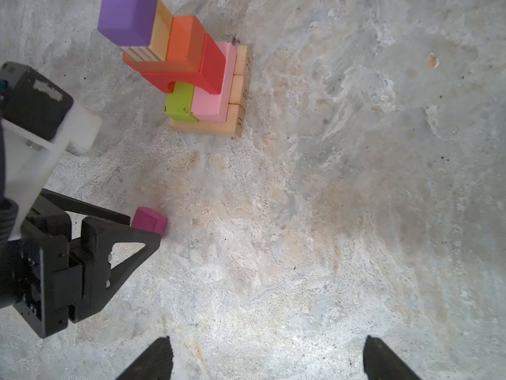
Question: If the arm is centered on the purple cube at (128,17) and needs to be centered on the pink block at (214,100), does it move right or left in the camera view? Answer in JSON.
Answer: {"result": "right"}

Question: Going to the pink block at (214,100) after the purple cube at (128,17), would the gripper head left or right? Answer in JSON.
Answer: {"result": "right"}

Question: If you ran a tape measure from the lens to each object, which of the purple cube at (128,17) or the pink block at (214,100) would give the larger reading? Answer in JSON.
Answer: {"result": "the pink block"}

